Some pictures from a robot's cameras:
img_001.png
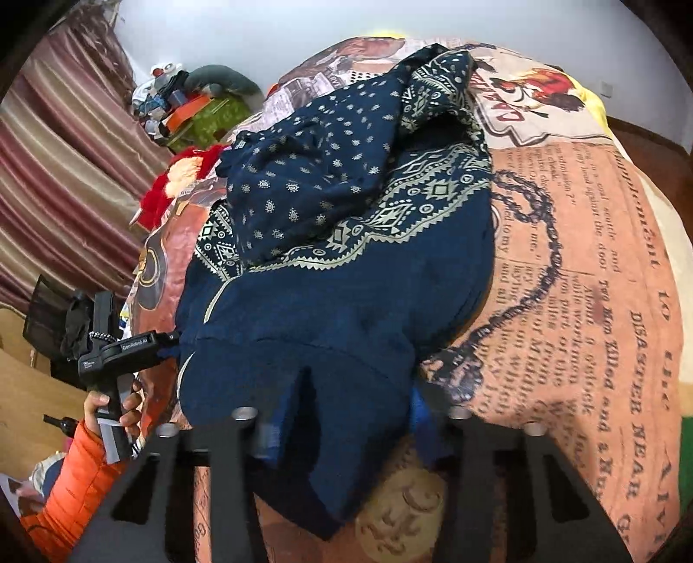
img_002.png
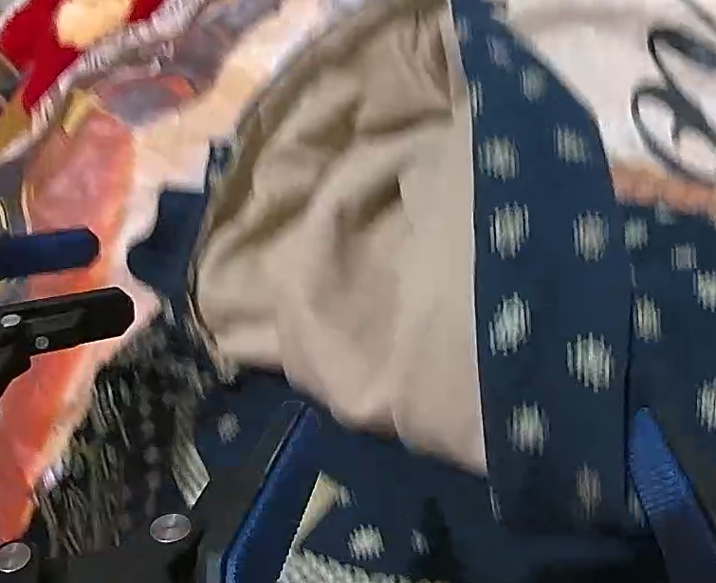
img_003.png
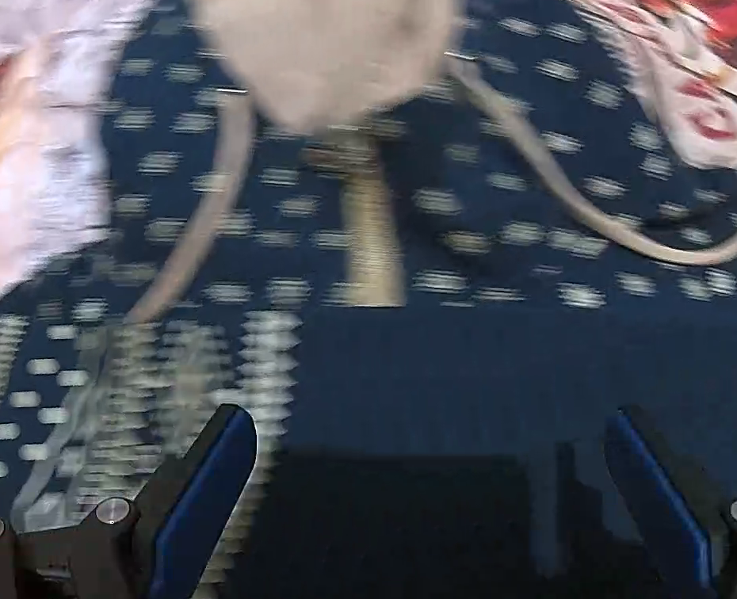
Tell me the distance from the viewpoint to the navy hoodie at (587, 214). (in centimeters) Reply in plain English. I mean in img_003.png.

The camera is 17.9 cm from the navy hoodie at (587, 214).

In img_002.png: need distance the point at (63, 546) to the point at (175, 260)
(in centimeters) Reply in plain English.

Approximately 18.5 cm.

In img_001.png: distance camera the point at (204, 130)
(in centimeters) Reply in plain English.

Estimated at 118.1 cm.

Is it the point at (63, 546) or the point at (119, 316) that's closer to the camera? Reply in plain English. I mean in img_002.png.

Going with the point at (119, 316).

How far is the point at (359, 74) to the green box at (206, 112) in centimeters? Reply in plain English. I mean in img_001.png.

Somewhere around 123.5 cm.

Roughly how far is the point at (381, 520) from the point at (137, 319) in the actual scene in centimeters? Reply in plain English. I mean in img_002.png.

Around 23.6 cm, point to point.

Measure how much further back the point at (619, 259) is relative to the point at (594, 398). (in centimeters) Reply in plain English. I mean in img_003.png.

My estimate is 2.3 cm.

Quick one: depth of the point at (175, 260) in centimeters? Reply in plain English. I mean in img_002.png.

I'd estimate 34.9 cm.

